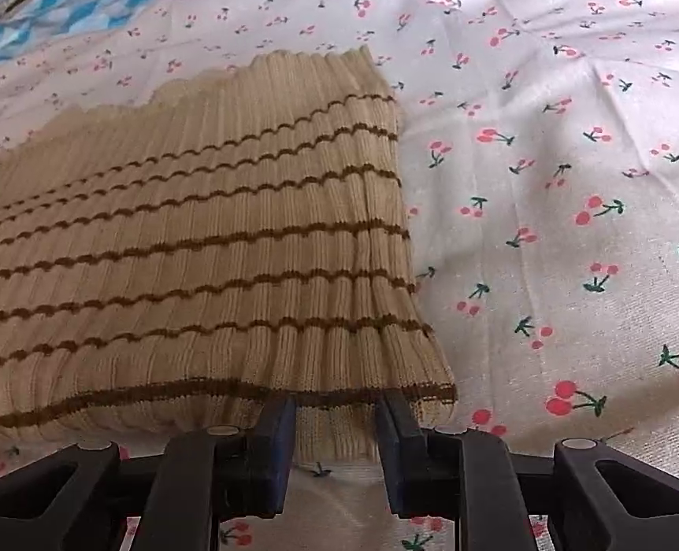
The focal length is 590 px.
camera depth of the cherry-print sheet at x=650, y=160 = 21.9 centimeters
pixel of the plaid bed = not in frame
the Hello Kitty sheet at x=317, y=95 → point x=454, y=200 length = not visible
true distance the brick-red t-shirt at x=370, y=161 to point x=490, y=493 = no brick-red t-shirt visible
